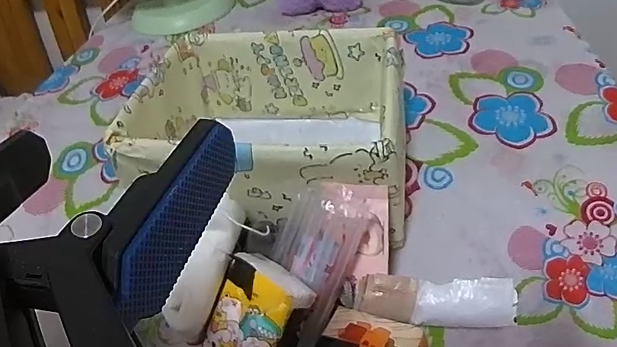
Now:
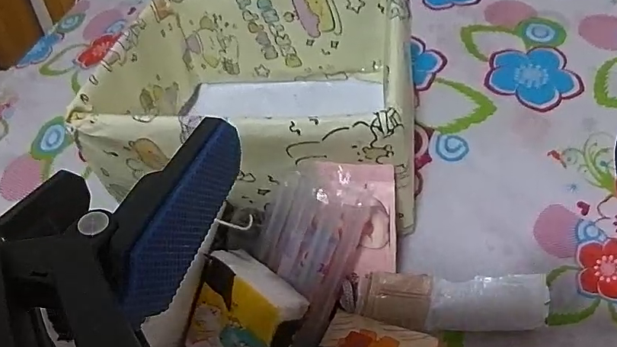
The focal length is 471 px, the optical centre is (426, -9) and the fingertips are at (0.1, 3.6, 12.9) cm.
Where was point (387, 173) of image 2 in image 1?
[382, 193]
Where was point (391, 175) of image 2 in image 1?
[385, 194]
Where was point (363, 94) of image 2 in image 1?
[361, 131]
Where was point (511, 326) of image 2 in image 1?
[484, 322]
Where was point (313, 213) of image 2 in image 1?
[321, 222]
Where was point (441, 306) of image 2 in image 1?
[425, 303]
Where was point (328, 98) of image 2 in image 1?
[330, 133]
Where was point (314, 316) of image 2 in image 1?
[319, 309]
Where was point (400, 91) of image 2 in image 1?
[394, 127]
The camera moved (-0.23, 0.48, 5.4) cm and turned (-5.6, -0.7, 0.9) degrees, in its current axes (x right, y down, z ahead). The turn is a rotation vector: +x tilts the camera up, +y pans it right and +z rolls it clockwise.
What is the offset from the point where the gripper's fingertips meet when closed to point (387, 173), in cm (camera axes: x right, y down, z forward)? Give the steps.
Same point in image 1: (382, 193)
Lens distortion: too large to triangulate
Depth by eye ≈ 21.8 cm
Right of the camera ≈ -1.9 cm
Down from the camera ≈ 8.9 cm
From the fingertips = (right, down, depth) − fingertips = (-1.9, 8.9, 21.8) − (0.1, 3.6, 12.9) = (-2.0, 5.3, 8.9) cm
Between the fingers? no
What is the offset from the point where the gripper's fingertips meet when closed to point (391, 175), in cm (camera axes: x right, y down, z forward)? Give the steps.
Same point in image 1: (385, 194)
Lens distortion: too large to triangulate
Depth by eye ≈ 21.7 cm
Right of the camera ≈ -1.7 cm
Down from the camera ≈ 8.9 cm
From the fingertips = (right, down, depth) − fingertips = (-1.7, 8.9, 21.7) − (0.1, 3.6, 12.9) = (-1.8, 5.3, 8.8) cm
Between the fingers? no
